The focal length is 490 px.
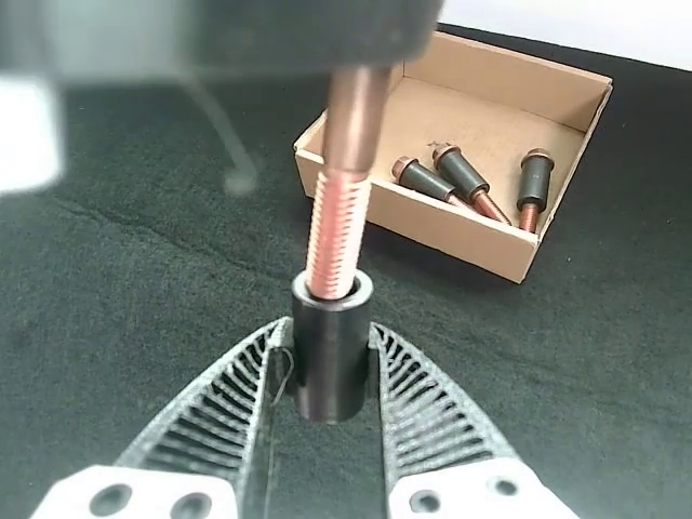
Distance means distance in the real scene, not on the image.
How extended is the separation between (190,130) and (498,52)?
0.769ft

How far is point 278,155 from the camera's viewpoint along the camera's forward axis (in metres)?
0.363

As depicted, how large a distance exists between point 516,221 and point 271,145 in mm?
183

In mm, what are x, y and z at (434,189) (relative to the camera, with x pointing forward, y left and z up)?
(313, -60, 40)

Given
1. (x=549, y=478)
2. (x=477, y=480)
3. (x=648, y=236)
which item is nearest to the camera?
(x=477, y=480)

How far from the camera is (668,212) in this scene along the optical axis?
0.312 metres

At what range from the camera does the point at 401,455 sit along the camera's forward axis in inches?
3.36

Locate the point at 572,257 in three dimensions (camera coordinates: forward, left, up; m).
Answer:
(0.298, -0.140, -0.004)

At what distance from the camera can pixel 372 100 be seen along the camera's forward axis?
0.085m

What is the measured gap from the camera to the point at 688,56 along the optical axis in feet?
1.255

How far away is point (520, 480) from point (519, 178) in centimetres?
28.0

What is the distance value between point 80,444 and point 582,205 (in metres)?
0.324

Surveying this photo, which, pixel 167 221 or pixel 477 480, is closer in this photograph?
pixel 477 480

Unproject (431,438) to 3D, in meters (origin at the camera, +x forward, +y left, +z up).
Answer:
(0.089, -0.017, -0.034)

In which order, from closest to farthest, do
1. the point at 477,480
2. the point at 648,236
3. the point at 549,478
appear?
the point at 477,480, the point at 549,478, the point at 648,236

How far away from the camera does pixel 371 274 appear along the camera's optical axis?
0.988 feet

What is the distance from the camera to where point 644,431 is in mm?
238

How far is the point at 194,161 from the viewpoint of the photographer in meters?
0.363

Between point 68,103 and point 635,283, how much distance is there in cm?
44.3

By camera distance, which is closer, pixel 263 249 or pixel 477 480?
pixel 477 480

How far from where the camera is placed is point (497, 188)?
32.5 cm

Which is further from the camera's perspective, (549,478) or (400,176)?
(400,176)

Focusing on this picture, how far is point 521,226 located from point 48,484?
0.958 ft
